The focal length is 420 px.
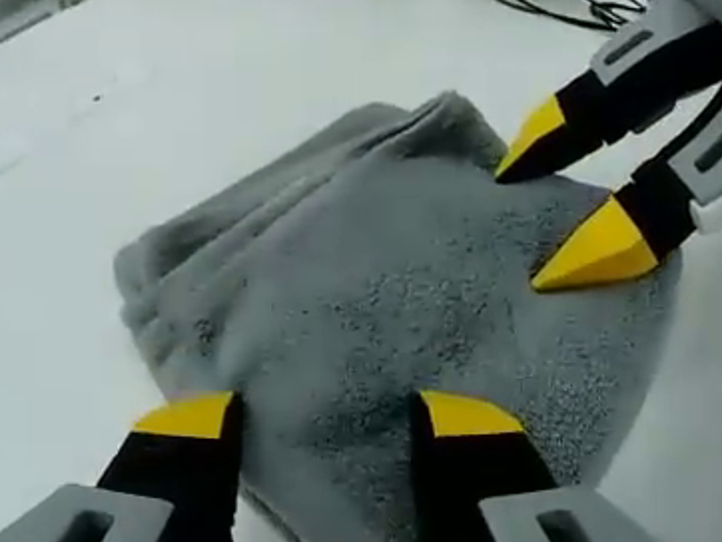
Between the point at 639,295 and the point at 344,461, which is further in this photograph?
the point at 639,295

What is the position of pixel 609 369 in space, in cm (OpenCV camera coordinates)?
(8.7, 3.8, 12.8)

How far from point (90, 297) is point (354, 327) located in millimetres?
133

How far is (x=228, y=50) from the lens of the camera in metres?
0.344

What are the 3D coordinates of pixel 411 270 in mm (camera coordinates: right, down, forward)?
(18, 0, 150)

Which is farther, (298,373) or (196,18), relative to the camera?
(196,18)

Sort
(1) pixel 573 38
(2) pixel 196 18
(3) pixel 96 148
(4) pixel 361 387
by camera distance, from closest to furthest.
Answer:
(4) pixel 361 387
(3) pixel 96 148
(1) pixel 573 38
(2) pixel 196 18

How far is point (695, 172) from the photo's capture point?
0.352 feet

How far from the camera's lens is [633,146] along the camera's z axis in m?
0.241

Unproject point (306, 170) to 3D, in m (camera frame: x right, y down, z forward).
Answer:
(-0.024, -0.044, 0.181)

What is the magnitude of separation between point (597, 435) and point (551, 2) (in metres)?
0.544

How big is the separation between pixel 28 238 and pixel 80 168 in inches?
2.62

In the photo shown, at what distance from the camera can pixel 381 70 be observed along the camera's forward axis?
11.92 inches

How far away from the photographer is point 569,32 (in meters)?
0.369

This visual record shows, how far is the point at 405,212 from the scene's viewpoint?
0.163 metres

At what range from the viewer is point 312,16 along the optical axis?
1.282ft

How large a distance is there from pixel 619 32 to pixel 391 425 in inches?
7.43

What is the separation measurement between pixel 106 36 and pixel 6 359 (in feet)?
1.558

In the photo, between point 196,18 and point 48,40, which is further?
point 48,40

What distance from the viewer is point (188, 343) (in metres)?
0.133

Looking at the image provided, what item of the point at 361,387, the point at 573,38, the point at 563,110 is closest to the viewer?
the point at 361,387

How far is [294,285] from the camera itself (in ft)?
0.468

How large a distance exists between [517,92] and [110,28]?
0.534 metres
